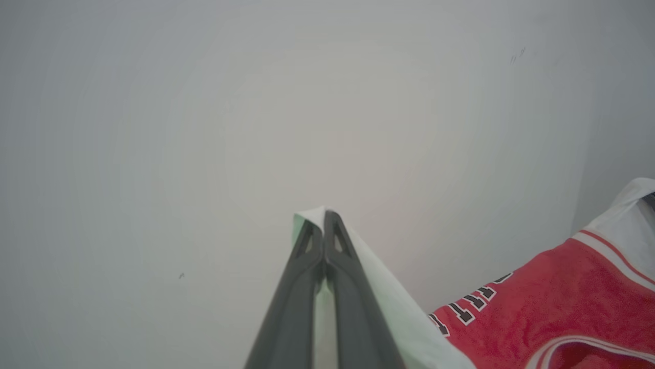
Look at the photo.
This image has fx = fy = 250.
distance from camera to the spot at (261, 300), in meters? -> 0.352
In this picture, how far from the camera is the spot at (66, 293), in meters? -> 0.286
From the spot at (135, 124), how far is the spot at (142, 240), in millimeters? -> 150
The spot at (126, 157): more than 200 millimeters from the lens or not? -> yes
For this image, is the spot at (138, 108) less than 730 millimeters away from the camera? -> yes
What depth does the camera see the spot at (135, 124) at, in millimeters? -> 316
